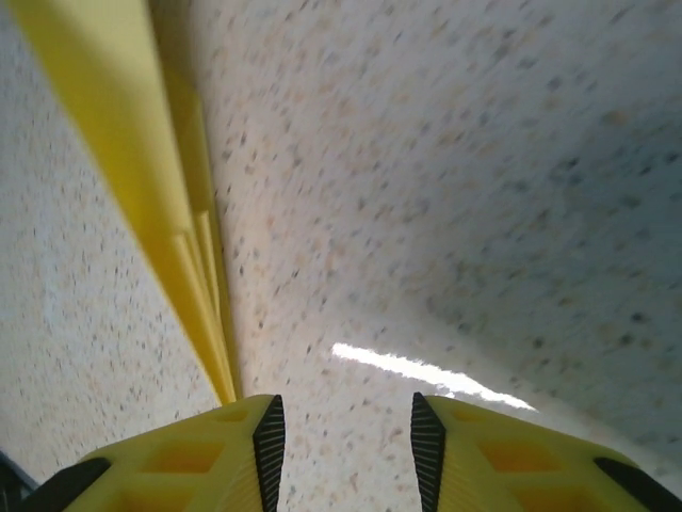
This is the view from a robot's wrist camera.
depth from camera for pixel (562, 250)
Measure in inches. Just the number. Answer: 3.7
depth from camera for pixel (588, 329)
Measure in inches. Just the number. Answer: 3.7
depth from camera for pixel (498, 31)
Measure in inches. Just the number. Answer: 3.7
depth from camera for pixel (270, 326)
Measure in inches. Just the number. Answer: 5.8
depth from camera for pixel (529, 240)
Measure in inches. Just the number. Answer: 3.8
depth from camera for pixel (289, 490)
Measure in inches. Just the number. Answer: 6.1
